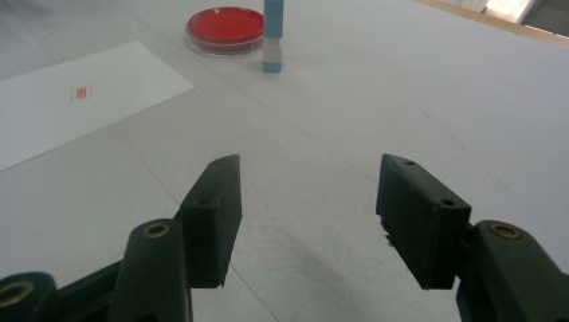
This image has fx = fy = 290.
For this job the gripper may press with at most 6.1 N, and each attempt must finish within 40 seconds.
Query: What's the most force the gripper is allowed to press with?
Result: The gripper may press with at most 6.1 N.
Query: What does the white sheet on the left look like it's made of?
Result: It looks like paper or thin card.
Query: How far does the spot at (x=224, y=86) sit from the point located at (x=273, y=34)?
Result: 5.5 cm
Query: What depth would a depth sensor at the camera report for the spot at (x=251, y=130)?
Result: 20.0 cm
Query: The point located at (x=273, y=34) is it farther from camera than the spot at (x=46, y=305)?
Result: yep
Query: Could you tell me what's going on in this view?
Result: Two black gripper fingers reach over a pale, mostly empty tabletop. Toward the back there is a round red item with a clear rim, next to a small blue and pale upright object. A white sheet with a small red mark lies on the left.
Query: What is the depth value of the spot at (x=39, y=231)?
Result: 14.4 cm
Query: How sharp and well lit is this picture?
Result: Evenly lit, slightly soft and grainy.
